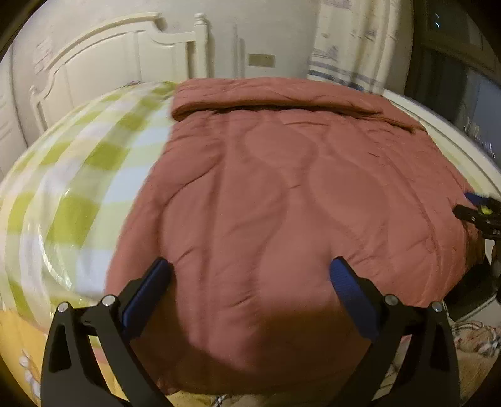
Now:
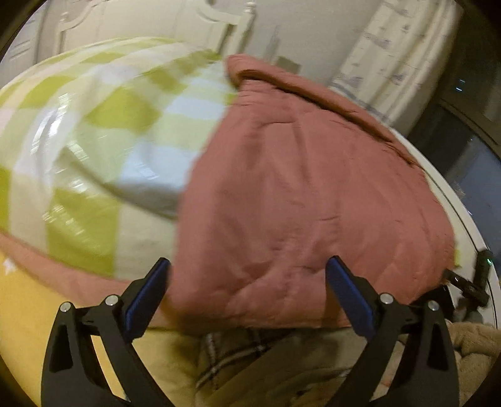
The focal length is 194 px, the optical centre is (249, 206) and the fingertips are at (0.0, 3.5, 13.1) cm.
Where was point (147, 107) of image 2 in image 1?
[85, 208]
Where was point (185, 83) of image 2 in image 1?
[129, 147]
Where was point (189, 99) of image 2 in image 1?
[126, 172]
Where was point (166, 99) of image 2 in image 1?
[106, 183]
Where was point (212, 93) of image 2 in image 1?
[149, 151]
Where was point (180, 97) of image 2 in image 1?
[119, 172]
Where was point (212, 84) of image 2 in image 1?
[156, 133]
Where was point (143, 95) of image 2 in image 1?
[82, 194]
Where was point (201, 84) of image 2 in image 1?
[144, 141]
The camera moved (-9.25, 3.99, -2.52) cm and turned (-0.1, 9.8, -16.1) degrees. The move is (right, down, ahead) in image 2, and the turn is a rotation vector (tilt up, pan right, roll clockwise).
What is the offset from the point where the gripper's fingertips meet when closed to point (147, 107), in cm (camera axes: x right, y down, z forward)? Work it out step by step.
In image 1: (85, 208)
Lens distortion: too large to triangulate
Depth by eye ≈ 14.3 cm
Right of the camera ≈ -9.5 cm
Down from the camera ≈ -9.1 cm
Offset = (right, down, depth) - fingertips = (-9.5, -9.1, 14.3) - (0.0, 3.5, 13.1) = (-9.5, -12.6, 1.2) cm
Between the fingers? no
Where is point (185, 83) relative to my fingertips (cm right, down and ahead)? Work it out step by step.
In image 1: (129, 147)
Lens distortion: too large to triangulate
Depth by eye ≈ 22.2 cm
Right of the camera ≈ -9.0 cm
Down from the camera ≈ -17.2 cm
Offset = (right, down, depth) - fingertips = (-9.0, -17.2, 22.2) - (0.0, 3.5, 13.1) = (-9.0, -20.7, 9.1) cm
Between the fingers? no
